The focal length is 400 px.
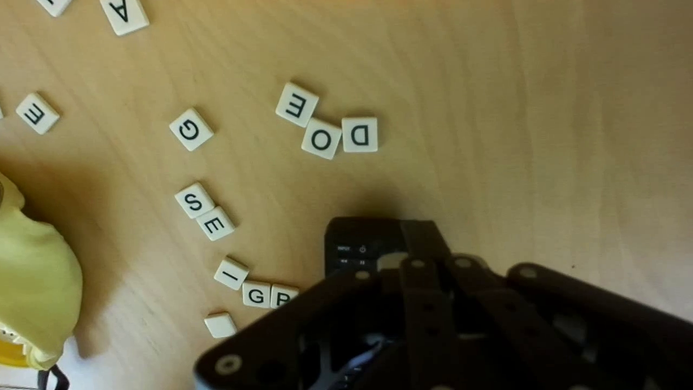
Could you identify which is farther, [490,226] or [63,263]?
[63,263]

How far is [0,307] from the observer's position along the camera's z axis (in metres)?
0.238

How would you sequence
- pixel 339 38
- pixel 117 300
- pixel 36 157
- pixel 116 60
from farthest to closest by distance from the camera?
1. pixel 117 300
2. pixel 36 157
3. pixel 116 60
4. pixel 339 38

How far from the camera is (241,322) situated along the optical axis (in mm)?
283

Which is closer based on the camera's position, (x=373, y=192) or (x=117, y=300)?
(x=373, y=192)

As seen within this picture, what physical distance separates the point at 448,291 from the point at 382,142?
11.1cm

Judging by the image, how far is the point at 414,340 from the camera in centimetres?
8.6

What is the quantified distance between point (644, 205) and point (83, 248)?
1.134 ft

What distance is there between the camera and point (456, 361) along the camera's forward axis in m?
0.077

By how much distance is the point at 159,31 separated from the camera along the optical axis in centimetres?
20.6

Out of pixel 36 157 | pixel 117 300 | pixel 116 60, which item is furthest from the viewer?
pixel 117 300

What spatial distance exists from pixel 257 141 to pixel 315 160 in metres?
0.035

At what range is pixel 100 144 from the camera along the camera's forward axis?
0.782 feet

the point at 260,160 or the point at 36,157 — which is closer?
the point at 260,160

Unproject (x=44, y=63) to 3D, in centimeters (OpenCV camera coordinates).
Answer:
(-17.0, -7.5, 22.2)

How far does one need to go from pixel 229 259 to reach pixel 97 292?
0.369ft

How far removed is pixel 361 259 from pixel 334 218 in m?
0.029

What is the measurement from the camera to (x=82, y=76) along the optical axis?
0.222m

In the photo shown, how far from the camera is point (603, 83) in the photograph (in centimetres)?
18.8

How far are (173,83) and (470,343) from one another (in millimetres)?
199

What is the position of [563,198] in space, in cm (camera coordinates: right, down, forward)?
(11.5, 0.0, 21.3)

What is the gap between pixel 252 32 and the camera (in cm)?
20.0

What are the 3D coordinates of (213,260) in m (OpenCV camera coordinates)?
(-0.090, 0.041, 0.263)
